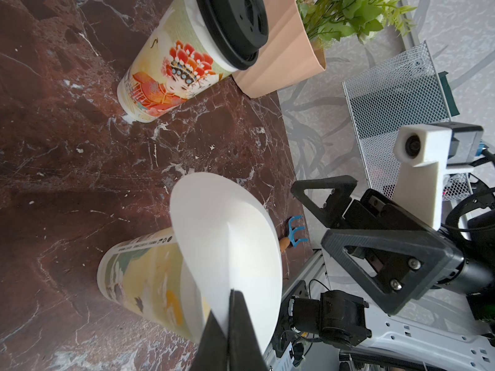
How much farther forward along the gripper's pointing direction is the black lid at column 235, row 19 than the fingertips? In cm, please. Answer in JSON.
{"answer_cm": 13.9}
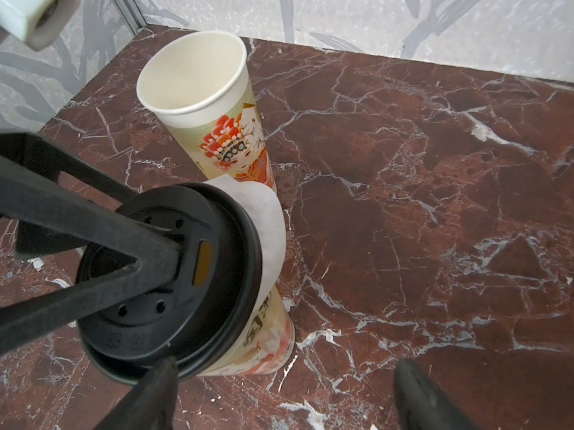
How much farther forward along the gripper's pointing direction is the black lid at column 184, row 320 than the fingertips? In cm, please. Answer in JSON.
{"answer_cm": 2.1}
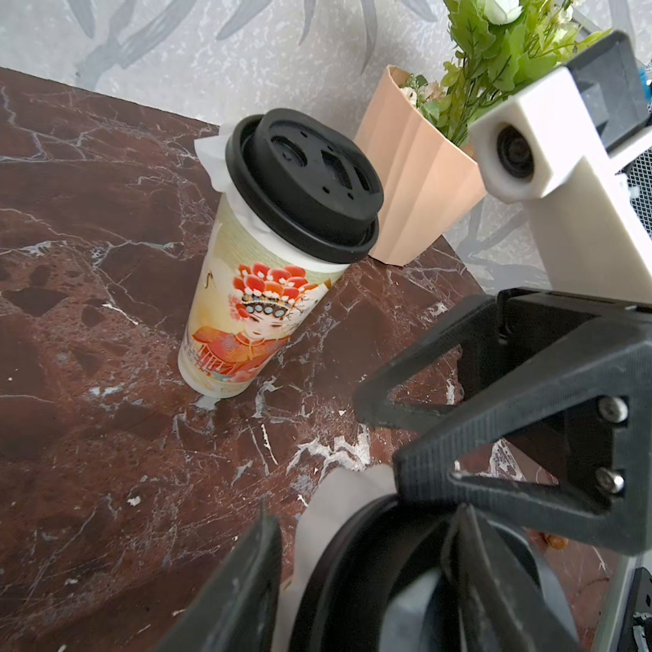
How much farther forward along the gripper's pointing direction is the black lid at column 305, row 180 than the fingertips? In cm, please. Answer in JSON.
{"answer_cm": 11.8}
